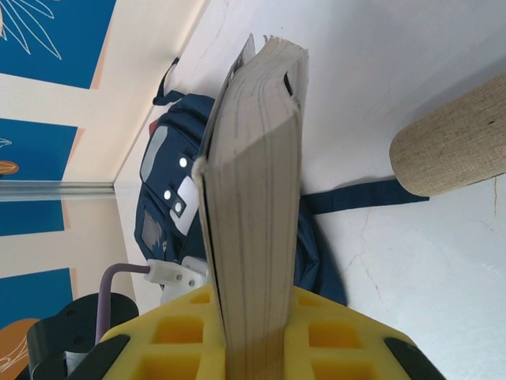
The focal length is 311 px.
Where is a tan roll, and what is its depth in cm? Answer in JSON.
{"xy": [450, 146], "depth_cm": 22.5}
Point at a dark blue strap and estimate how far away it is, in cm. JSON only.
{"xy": [364, 194], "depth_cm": 31.0}
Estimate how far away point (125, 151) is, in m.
0.86
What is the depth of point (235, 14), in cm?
47.4
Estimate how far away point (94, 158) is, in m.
0.85
